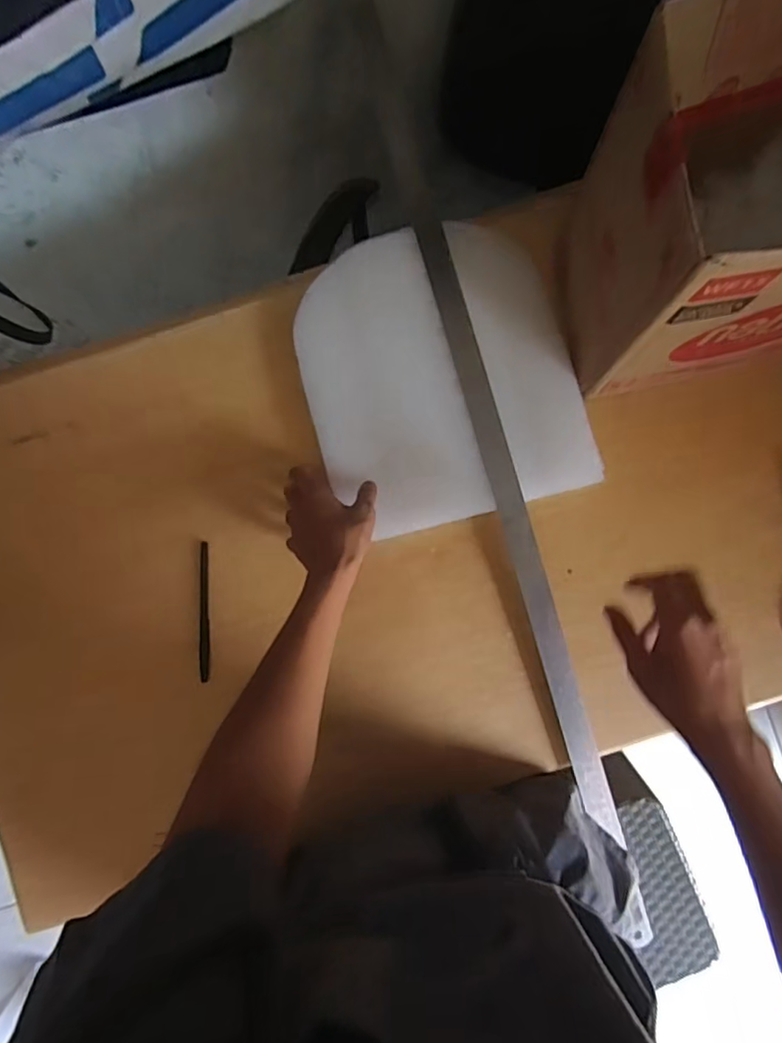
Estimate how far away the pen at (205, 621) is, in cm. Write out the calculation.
Edge pixels: (205, 541), (204, 684)
Physical span parallel to the image plane ≈ 15.4 cm
Apparent span = √((205 - 204)² + (684 - 541)²) = 143 px
Focal length ≈ 580 px
Distance from the camera = focal length · physical span / apparent span = 580 · 15.4 / 143 = 62.5 cm
